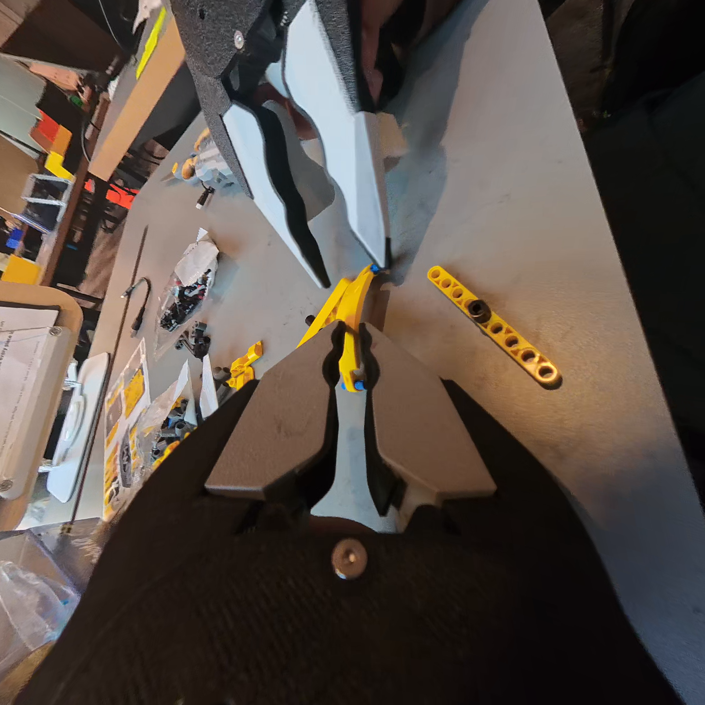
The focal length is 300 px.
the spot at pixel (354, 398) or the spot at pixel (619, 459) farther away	spot at pixel (354, 398)
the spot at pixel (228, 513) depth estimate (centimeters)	6
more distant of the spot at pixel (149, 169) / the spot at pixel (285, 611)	spot at pixel (149, 169)
